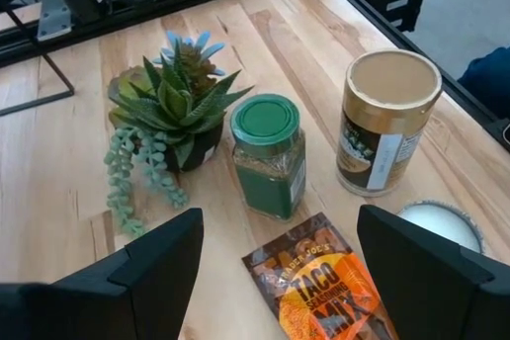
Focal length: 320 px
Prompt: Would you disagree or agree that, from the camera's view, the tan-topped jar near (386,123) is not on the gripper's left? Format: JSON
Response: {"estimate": "agree"}

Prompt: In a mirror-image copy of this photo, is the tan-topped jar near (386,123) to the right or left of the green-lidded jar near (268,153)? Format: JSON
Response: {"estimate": "left"}

